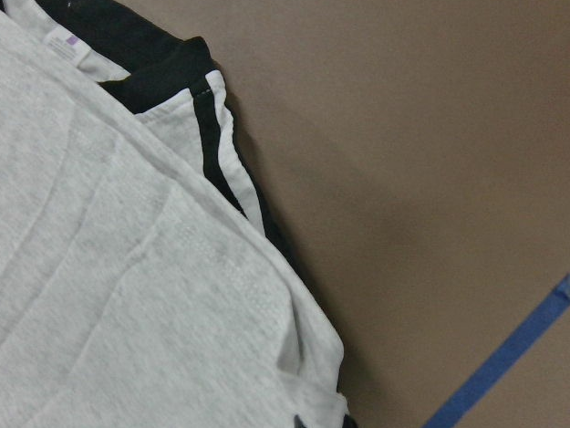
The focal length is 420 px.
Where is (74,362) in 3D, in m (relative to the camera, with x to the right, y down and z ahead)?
(-0.113, 0.079, 0.226)

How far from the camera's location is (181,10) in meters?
0.227

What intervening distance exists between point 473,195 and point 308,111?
90mm

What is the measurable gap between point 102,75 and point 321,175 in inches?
5.20

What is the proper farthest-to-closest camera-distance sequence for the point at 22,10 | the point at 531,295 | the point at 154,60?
the point at 22,10 > the point at 154,60 > the point at 531,295

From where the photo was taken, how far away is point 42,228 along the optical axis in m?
0.233

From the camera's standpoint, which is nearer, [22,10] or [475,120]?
[475,120]

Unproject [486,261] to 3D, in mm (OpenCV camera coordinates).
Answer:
(95, 22, 198)

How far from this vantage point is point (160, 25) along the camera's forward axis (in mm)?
229

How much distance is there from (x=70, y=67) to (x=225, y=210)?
0.397 ft

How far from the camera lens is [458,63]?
203 mm

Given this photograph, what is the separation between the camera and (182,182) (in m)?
0.217

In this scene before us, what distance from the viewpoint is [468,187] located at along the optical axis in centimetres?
20.0

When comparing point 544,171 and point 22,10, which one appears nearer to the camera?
point 544,171

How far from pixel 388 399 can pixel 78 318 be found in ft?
0.540

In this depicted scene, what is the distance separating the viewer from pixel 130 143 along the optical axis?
0.733 ft

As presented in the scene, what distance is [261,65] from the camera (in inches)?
8.63

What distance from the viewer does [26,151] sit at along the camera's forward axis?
23.7 centimetres

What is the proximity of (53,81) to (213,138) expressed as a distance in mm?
100

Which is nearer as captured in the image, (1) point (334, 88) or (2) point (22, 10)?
(1) point (334, 88)

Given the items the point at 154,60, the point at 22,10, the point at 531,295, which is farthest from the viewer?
the point at 22,10

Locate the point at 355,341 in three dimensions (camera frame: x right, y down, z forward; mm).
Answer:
(34, 62, 206)

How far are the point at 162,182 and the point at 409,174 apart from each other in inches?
4.91
